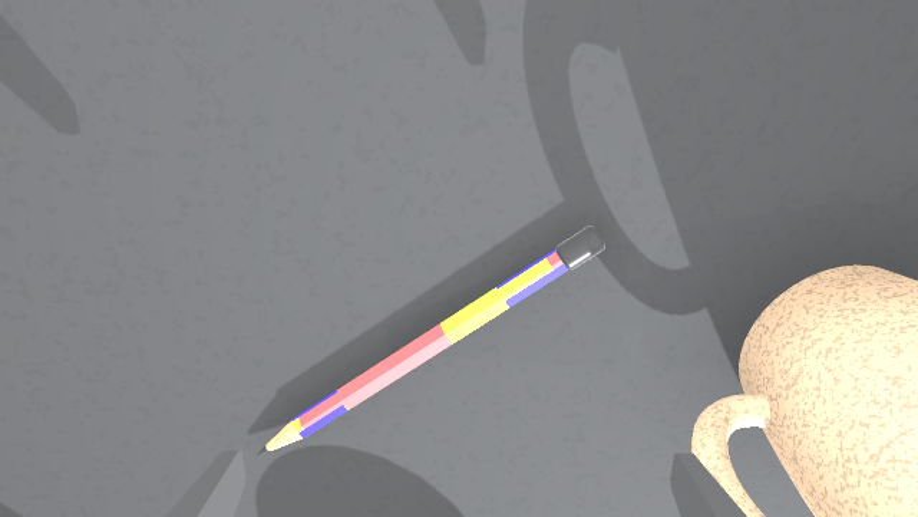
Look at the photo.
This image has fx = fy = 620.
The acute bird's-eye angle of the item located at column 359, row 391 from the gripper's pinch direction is 35°.
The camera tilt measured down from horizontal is 64°.
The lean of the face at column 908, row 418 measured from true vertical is 2°.
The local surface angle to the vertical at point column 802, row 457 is 4°.
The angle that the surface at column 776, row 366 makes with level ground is 82°.
